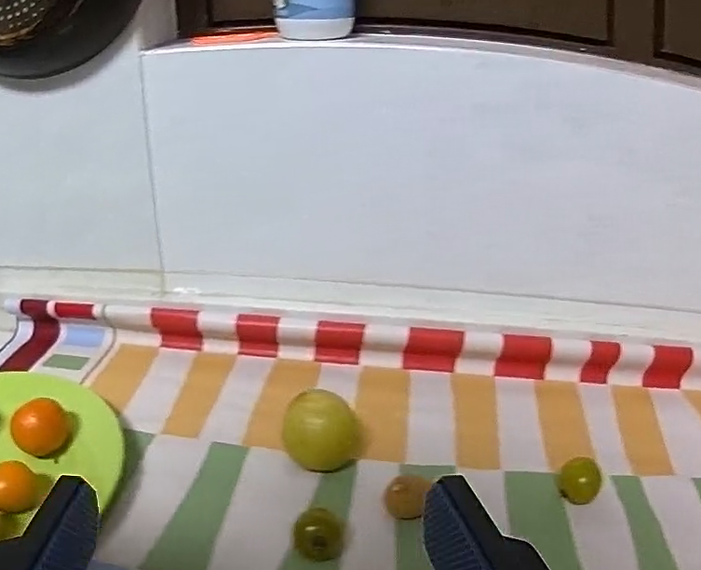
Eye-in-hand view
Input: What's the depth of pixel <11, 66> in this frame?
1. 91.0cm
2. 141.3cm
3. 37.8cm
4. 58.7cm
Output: 3
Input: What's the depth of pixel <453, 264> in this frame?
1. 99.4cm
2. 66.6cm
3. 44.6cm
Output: 3
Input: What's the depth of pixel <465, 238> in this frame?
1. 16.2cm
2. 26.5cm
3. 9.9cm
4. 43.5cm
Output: 4
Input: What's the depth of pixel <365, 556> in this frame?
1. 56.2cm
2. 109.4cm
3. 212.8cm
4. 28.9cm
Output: 4
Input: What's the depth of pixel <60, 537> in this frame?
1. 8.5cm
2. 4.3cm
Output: 1
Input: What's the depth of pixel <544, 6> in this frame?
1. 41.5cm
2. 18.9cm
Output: 1
